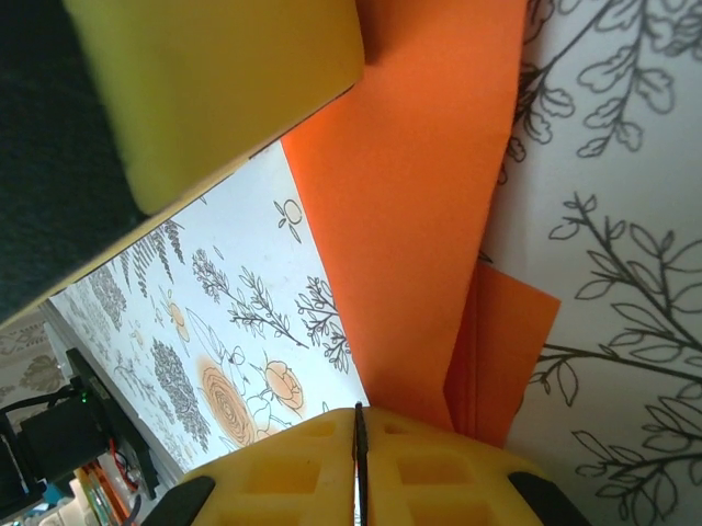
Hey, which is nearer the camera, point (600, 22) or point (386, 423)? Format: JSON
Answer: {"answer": "point (600, 22)"}
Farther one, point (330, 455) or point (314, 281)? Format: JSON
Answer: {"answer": "point (314, 281)"}
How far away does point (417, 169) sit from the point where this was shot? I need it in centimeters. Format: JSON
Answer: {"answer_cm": 6.4}
